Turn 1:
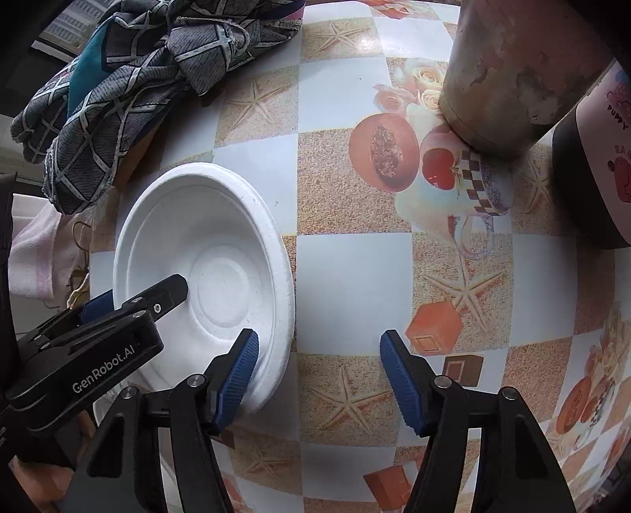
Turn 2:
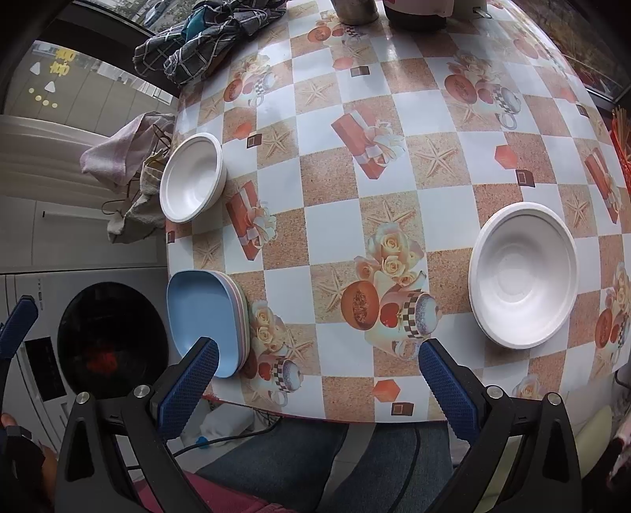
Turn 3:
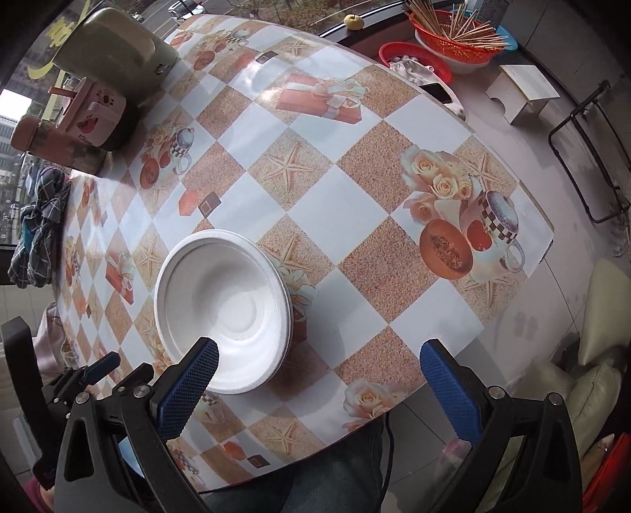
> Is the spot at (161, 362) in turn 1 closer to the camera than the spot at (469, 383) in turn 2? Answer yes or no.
no
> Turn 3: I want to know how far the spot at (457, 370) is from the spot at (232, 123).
29.1 cm
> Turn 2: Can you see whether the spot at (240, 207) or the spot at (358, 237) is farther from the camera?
the spot at (240, 207)
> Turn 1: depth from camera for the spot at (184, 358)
13.8 cm
